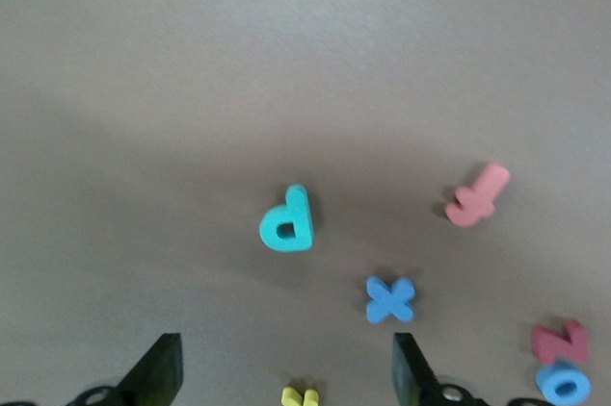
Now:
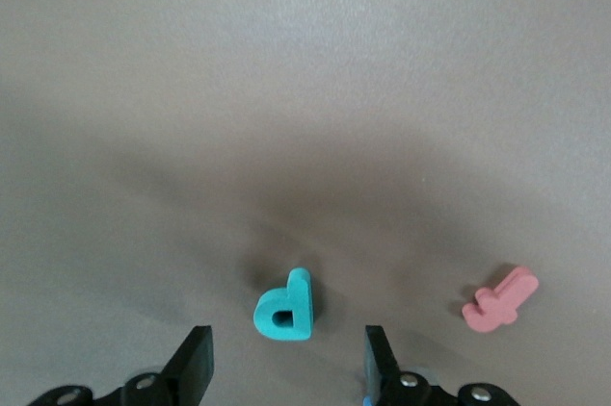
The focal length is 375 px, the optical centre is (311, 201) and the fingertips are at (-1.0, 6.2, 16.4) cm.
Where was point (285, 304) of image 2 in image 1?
[286, 217]
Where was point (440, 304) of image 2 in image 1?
[425, 207]
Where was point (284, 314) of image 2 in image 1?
[286, 226]
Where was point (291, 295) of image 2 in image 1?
[291, 209]
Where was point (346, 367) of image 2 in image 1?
[347, 274]
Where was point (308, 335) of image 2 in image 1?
[310, 244]
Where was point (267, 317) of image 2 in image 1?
[271, 231]
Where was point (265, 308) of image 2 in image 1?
[269, 222]
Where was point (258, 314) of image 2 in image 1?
[263, 228]
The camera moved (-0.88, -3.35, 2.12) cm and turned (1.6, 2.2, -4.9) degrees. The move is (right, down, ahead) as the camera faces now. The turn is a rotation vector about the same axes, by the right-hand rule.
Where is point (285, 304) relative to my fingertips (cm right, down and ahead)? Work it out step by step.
Same point in image 1: (286, 217)
Lens distortion: small
Corrected for the turn = (286, 217) rotated by (-1.6, -2.2, 4.9) degrees = (270, 225)
Parallax in y = 225 - 304 = -79 px
Pixels from centre = 225 - 201 = 24 px
Depth = (focal length × move down - pixels from centre × move ahead) / parallax = (375 × (-3.35) - 24 × 2.12) / (-79) = (-1256.25 - 50.88) / (-79) = -1307.13 / (-79) = 16.5 cm
Right of the camera = (x - centre x) × depth / focal length = (285 - 311) × 16.5 / 375 = -1.1 cm
Down from the camera = (y - centre y) × depth / focal length = (304 - 201) × 16.5 / 375 = 4.5 cm
From the fingertips = (right, down, depth) - fingertips = (-1.1, 4.5, 16.5) - (-1.0, 6.2, 16.4) = (-0.1, -1.7, 0.1) cm
Would closing now pinch that exact spot? maybe
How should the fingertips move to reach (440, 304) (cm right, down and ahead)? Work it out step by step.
Same point in image 1: (425, 207)
Lens distortion: small
Corrected for the turn = (425, 207) rotated by (-1.6, -2.2, 4.9) degrees = (408, 226)
Parallax in y = 226 - 304 = -78 px
Pixels from centre = 226 - 201 = 25 px
Depth = (focal length × move down - pixels from centre × move ahead) / parallax = (375 × (-3.35) - 25 × 2.12) / (-78) = (-1256.25 - 53) / (-78) = -1309.25 / (-78) = 16.8 cm
Right of the camera = (x - centre x) × depth / focal length = (440 - 311) × 16.8 / 375 = 5.8 cm
Down from the camera = (y - centre y) × depth / focal length = (304 - 201) × 16.8 / 375 = 4.6 cm
From the fingertips = (right, down, depth) - fingertips = (5.8, 4.6, 16.8) - (-1.0, 6.2, 16.4) = (6.8, -1.6, 0.4) cm
Would closing now pinch that exact spot? no
